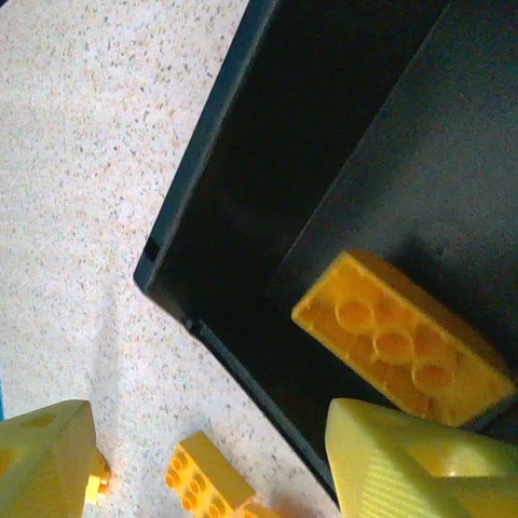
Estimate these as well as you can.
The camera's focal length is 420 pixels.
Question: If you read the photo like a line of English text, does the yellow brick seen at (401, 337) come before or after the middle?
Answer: after

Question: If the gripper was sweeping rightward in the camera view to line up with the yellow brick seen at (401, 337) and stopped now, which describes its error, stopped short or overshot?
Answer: stopped short

